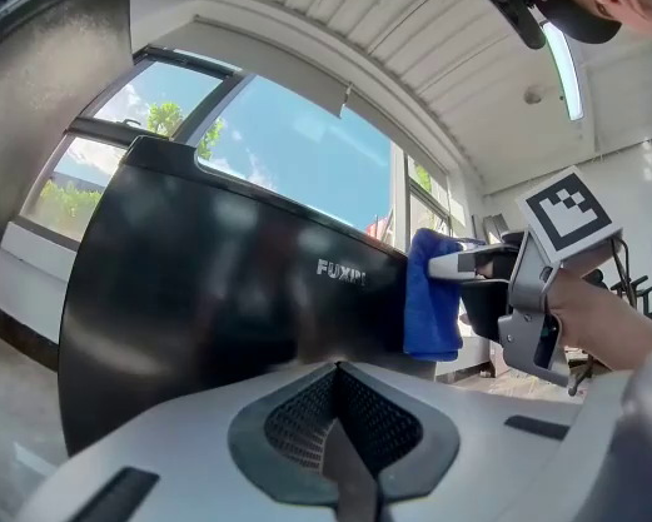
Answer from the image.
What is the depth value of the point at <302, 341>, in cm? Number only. 14.1
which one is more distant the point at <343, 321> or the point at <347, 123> point at <347, 123>
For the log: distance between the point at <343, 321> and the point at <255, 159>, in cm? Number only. 131.2
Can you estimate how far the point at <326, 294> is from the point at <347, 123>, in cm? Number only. 220.8
